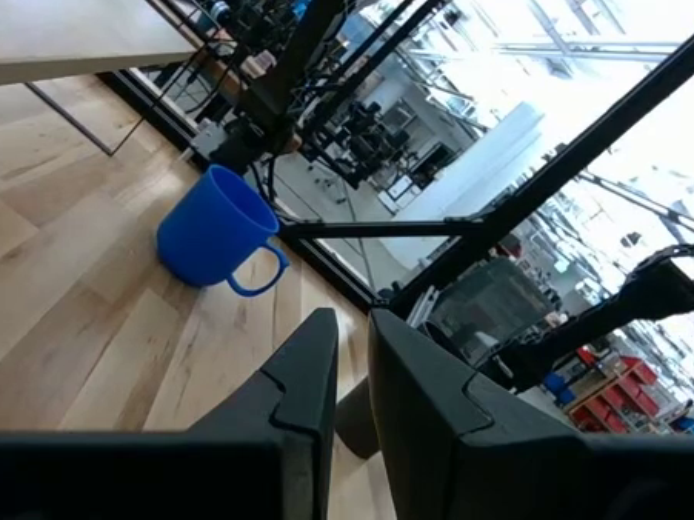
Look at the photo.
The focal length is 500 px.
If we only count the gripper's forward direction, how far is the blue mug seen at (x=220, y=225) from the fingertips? 33 centimetres
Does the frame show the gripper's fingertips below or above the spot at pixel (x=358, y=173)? below
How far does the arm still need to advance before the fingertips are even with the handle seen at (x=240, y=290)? 36 centimetres
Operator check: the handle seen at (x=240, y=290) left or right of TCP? left
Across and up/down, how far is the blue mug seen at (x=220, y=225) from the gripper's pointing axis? left: 10 centimetres; down: 8 centimetres
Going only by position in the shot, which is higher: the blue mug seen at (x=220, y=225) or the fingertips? the blue mug seen at (x=220, y=225)
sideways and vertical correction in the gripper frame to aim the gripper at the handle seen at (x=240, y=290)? left: 9 centimetres; down: 16 centimetres
